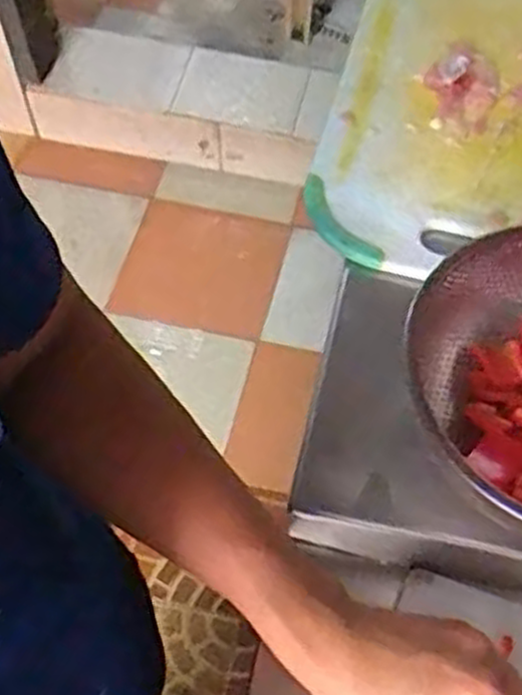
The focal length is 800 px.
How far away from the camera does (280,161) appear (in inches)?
62.32

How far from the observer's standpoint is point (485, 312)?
1.539 feet

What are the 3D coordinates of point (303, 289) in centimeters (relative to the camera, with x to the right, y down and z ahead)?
(8.6, -10.5, 153.0)

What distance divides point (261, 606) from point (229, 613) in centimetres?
90.2

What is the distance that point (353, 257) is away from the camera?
1.662 ft

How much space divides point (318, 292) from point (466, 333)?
41.85 inches

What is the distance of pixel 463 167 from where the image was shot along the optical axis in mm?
552

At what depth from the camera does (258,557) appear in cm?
35.7

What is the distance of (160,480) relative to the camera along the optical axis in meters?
0.374

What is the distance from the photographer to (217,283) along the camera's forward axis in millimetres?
1592

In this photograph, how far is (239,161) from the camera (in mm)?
1616

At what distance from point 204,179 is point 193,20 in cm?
59.6

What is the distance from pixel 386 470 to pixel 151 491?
13.3 centimetres

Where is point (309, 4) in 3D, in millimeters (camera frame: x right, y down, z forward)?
(114, -730, 1802)

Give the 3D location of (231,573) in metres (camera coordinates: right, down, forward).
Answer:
(-0.013, 0.103, 0.357)

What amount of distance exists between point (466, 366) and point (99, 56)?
53.80 inches

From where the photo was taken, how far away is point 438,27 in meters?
0.624
